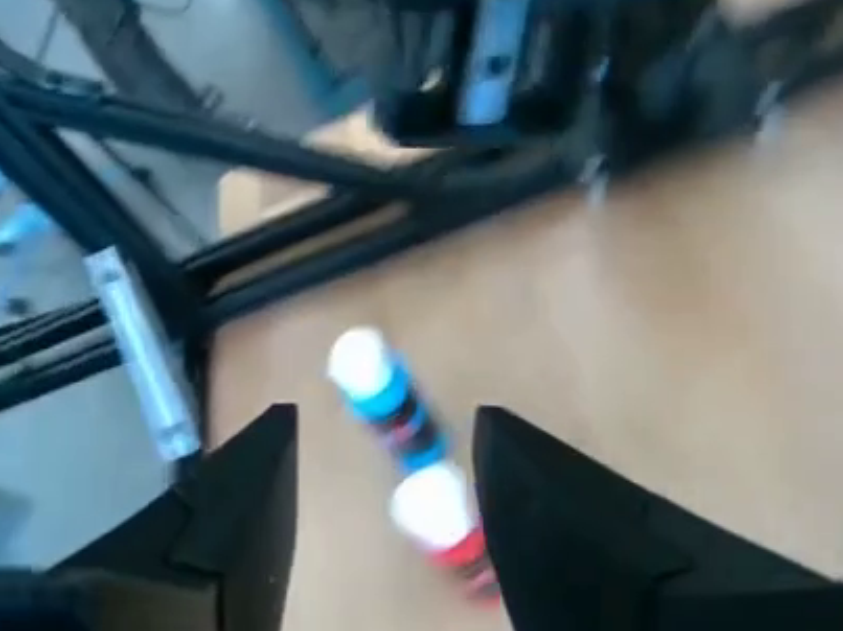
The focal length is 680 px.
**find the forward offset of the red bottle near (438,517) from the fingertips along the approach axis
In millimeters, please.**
125 mm

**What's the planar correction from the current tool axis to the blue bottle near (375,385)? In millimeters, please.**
right 11 mm, down 91 mm

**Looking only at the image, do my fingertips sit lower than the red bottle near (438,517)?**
no

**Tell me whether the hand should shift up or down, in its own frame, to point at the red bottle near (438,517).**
down

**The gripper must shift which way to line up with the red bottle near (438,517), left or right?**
right

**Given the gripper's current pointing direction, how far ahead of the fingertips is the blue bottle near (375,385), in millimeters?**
202 mm

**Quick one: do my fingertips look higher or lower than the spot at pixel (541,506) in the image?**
higher

